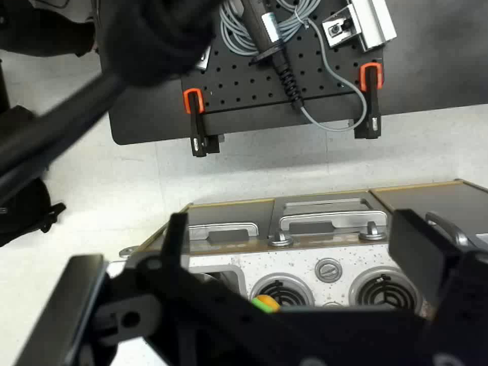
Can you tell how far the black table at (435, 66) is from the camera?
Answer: The black table at (435, 66) sits 25.7 inches from the camera.
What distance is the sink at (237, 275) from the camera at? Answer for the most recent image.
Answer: Along the camera's viewing axis, the sink at (237, 275) is 31.3 inches out.
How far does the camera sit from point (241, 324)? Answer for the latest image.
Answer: Along the camera's viewing axis, point (241, 324) is 3.2 inches out.
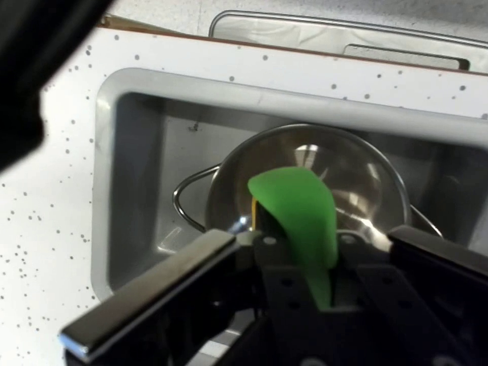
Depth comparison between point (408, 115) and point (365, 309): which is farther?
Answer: Measured from the camera, the farther of point (408, 115) and point (365, 309) is point (408, 115).
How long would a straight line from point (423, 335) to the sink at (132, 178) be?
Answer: Measured point to point, point (423, 335) and the sink at (132, 178) are 9.4 inches apart.
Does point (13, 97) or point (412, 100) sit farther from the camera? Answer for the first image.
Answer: Of point (13, 97) and point (412, 100), the camera is farther from point (13, 97).
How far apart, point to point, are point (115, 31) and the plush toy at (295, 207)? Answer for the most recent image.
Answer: From point (115, 31) to the plush toy at (295, 207) it is 7.0 inches.
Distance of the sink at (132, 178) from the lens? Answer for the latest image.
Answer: The distance from the camera to the sink at (132, 178) comes out to 11.0 inches.
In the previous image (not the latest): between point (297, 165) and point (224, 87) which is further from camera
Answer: Checking point (297, 165) against point (224, 87), the farther from the camera turns out to be point (297, 165).
